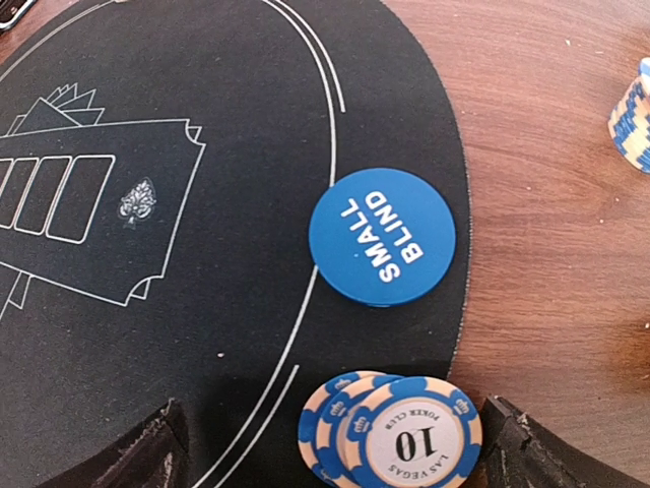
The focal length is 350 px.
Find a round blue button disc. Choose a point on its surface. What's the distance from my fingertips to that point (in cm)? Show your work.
Where the fingertips would meet: pixel (335, 426), depth ≈ 9.2 cm
Round blue button disc: pixel (382, 229), depth ≈ 11.2 cm
Forward = object depth - fingertip depth = 11.2 - 9.2 = 2.0 cm
Right of the fingertips ≈ 1.5 cm
Down from the fingertips ≈ -5.9 cm
Straight-line distance = sqrt(forward^2 + right^2 + down^2) = sqrt(2.0^2 + 1.5^2 + (-5.9)^2) = 6.4 cm
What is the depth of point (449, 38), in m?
0.150
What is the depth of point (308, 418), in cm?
9.5
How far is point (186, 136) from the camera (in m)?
0.139
